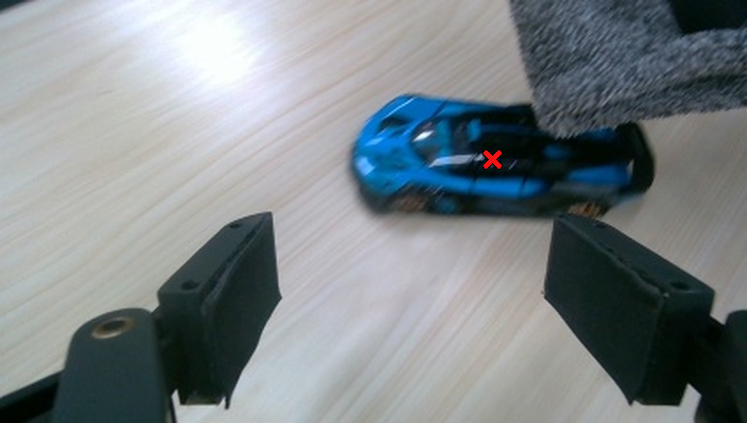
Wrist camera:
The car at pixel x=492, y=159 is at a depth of 19.0 cm.
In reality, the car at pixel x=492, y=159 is 5.7 cm wide.
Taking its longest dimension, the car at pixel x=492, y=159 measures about 14.9 cm.
